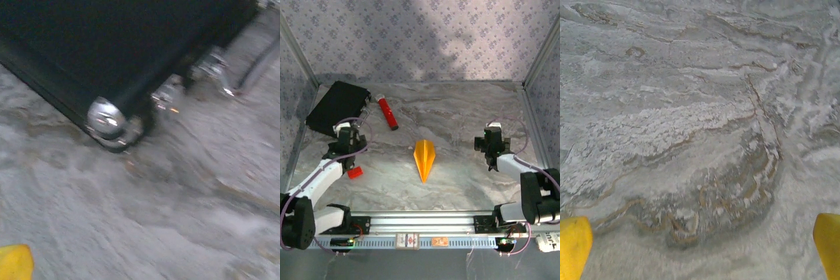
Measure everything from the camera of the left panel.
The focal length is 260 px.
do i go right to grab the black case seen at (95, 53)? No
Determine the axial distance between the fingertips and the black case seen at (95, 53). 11.6 centimeters
